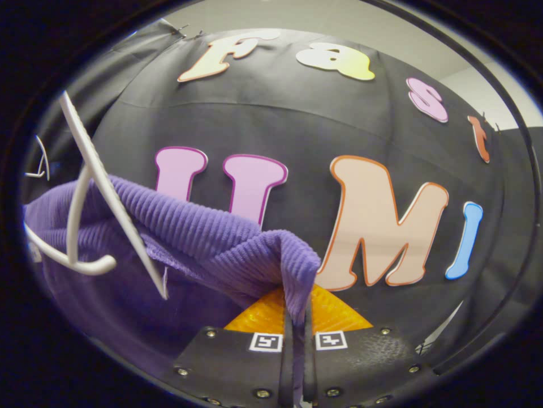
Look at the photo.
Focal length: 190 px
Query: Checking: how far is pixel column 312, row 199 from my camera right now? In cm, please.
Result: Roughly 32.2 centimetres from the viewpoint.
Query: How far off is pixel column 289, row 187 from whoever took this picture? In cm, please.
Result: Maybe 32.7 centimetres.
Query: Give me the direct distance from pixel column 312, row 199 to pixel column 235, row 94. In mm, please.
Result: Estimated: 324 millimetres.
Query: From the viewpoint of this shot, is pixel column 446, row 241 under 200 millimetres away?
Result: No.
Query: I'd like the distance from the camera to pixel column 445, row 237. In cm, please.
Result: The camera is 30.9 centimetres from pixel column 445, row 237.
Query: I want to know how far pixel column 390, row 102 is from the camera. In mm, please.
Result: Depth: 335 millimetres.
